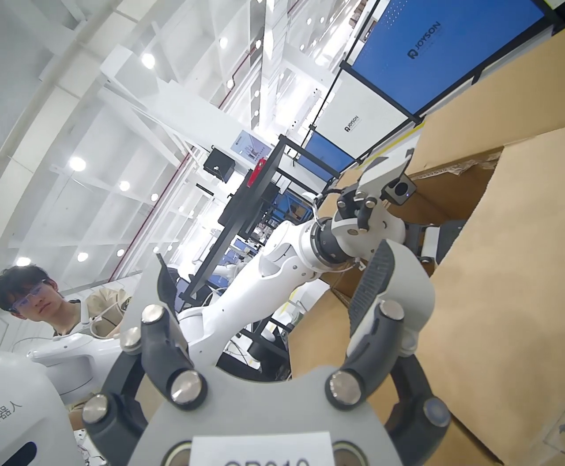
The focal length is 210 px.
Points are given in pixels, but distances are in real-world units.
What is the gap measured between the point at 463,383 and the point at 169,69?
527.1 centimetres

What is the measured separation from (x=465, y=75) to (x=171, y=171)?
5844 millimetres

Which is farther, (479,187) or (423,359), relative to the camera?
(479,187)

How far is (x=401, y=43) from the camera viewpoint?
1.800m

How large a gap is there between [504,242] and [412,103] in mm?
3028

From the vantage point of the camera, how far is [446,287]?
0.566 ft

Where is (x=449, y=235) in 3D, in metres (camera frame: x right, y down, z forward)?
(0.177, -0.002, 0.211)

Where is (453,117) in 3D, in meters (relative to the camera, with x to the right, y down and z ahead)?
(0.254, -0.173, 0.283)

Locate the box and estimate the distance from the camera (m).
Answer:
[507,264], 0.138 m

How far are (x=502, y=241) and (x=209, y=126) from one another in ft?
14.681

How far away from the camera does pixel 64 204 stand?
3513mm

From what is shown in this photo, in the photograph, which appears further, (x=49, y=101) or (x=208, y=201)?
(x=208, y=201)

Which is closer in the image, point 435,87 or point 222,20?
point 435,87

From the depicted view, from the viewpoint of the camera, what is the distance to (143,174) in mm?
4811

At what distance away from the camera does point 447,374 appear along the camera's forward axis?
139mm

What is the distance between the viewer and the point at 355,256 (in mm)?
263

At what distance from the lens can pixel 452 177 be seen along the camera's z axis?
0.908 ft

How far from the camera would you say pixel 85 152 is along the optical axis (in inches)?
134.27
